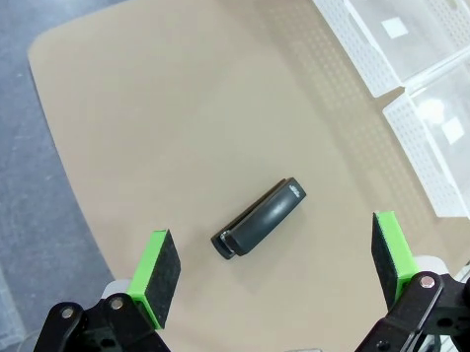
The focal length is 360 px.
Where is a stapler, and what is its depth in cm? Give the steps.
Location: (259, 216)
Opposite edges: (219, 253), (302, 186)
Apparent size = sqrt((302 - 219)**2 + (253 - 186)**2) = 107 px
Physical size ~ 12.3 cm
Depth = focal length * physical size / apparent size = 360 * 12.3 / 107 = 41.4 cm
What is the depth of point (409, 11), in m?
0.61
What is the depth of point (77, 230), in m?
1.14
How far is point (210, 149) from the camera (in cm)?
43.8
